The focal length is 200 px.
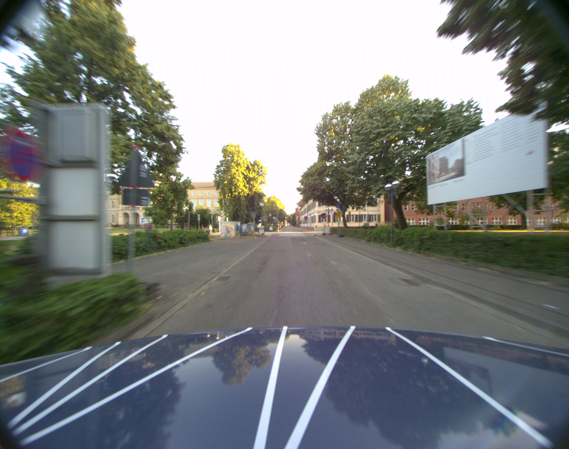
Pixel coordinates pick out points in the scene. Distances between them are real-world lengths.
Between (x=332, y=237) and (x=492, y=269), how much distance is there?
57.0 ft

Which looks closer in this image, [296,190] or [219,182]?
[296,190]

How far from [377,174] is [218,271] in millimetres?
14494

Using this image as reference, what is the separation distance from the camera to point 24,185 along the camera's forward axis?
2.31 m

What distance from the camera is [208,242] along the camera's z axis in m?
17.0

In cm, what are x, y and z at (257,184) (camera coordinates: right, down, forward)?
(-662, -1008, 4740)

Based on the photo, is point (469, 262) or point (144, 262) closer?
point (469, 262)

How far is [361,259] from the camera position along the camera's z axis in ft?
31.2

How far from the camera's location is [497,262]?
19.2 feet

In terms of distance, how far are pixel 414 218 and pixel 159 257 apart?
45.9 metres

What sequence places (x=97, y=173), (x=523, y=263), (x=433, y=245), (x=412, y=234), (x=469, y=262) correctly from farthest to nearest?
1. (x=412, y=234)
2. (x=433, y=245)
3. (x=469, y=262)
4. (x=523, y=263)
5. (x=97, y=173)

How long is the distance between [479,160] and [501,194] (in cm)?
161

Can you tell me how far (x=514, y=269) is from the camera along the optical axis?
17.9 ft

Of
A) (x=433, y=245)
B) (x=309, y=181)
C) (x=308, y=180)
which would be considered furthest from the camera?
(x=308, y=180)

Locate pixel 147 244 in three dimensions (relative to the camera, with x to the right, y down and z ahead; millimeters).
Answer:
(-6865, 868, 9920)

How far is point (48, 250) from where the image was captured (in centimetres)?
292

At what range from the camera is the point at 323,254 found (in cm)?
1092

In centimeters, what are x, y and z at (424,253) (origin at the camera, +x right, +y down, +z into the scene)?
(626, 122, 903)

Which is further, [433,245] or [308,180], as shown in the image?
[308,180]

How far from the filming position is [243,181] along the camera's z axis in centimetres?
4586

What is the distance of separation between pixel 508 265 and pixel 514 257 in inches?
10.1

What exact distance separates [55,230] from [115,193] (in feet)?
3.65

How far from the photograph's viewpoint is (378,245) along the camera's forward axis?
44.2 ft
